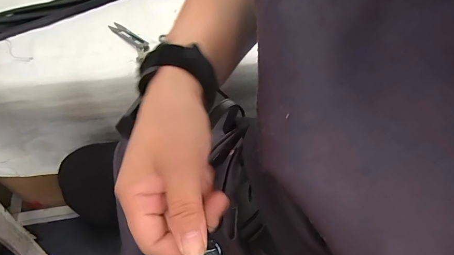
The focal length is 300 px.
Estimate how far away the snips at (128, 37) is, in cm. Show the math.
Opposite edges: (109, 25), (148, 51)
Real span ≈ 8.0 cm
Apparent span = √((148 − 109)² + (51 − 25)²) = 47 px
Depth = focal length × real span / apparent span = 300 × 8.0 / 47 = 51.1 cm
